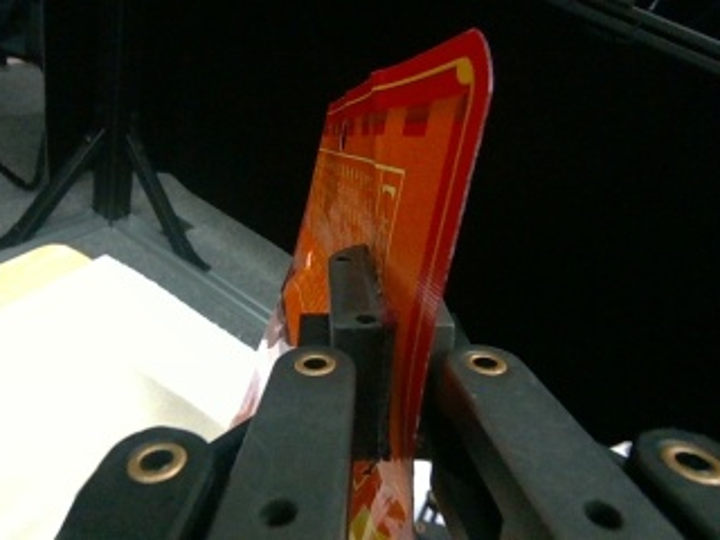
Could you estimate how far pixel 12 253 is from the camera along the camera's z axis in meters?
1.236

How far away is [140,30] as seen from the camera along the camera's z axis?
119.3 cm

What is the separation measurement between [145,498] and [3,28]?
1612 mm

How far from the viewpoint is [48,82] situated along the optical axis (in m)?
1.162

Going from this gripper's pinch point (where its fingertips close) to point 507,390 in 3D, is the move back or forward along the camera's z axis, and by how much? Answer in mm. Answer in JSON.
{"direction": "back", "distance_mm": 45}

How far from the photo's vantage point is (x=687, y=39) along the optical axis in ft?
2.611

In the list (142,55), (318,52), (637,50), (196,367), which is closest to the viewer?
(196,367)

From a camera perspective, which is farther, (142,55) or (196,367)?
(142,55)

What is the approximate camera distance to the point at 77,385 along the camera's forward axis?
362 mm

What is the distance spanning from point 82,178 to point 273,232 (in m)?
0.688

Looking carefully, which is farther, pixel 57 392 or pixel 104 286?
pixel 104 286

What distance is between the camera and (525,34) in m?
0.897

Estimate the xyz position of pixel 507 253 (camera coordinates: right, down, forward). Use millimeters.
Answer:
(310, -36, 1060)

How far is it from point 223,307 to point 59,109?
2.216 ft

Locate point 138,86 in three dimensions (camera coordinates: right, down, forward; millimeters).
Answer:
(-603, -499, 1283)

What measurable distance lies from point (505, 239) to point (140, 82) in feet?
3.563

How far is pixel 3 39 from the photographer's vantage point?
4.001 ft

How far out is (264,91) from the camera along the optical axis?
122.9 centimetres

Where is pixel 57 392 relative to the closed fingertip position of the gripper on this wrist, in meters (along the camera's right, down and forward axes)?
(-0.232, 0.086, 0.240)

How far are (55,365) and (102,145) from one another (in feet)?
3.776

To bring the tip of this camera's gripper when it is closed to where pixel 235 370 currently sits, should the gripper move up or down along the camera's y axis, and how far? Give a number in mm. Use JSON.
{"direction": "down", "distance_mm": 82}

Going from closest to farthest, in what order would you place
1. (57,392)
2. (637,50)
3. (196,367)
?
1. (57,392)
2. (196,367)
3. (637,50)

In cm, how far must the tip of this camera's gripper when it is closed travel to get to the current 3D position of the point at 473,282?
104.0

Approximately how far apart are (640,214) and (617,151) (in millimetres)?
122

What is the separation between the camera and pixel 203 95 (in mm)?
1325

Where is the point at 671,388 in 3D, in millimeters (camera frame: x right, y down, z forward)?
(610, 232, 997)

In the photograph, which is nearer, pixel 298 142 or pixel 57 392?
pixel 57 392
